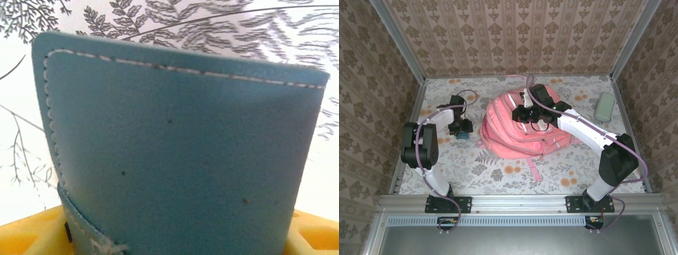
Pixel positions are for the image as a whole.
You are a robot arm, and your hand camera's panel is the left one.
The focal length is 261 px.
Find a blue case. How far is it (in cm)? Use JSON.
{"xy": [180, 160], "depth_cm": 5.2}
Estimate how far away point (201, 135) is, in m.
0.050
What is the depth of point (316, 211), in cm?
10.8
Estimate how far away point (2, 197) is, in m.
0.109
